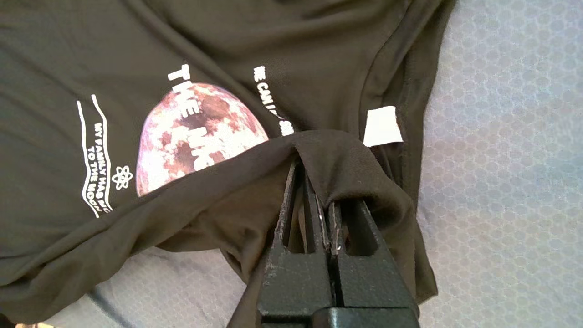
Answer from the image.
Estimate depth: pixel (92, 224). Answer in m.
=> about 0.261 metres
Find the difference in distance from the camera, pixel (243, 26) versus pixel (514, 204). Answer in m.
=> about 0.047 metres
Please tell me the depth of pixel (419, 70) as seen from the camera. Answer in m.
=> about 0.197 metres
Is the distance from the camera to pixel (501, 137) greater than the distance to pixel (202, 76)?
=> no
